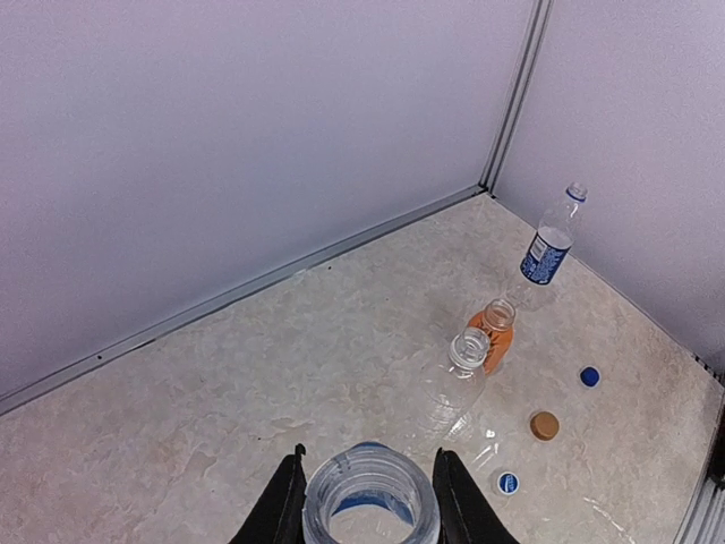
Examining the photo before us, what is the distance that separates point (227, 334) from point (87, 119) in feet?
1.091

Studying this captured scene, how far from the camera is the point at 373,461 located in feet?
0.364

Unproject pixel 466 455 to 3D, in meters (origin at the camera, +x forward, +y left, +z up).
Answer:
(0.445, -0.125, -0.223)

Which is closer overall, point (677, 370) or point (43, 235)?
point (43, 235)

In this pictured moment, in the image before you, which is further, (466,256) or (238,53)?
(466,256)

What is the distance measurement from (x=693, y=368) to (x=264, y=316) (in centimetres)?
79.5

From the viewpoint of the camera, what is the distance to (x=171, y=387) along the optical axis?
45.8 cm

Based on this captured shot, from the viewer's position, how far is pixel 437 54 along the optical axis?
0.575 metres

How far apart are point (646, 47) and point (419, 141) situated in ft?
1.599

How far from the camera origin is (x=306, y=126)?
510 mm

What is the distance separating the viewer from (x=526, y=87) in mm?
771

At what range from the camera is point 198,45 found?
345mm

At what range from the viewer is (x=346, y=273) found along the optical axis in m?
0.645

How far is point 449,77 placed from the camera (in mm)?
628

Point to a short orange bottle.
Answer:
(494, 329)

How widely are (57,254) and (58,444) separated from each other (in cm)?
23.6

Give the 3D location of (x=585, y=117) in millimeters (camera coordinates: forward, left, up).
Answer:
(697, -457, 321)

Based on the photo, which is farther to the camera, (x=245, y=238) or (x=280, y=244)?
(x=280, y=244)
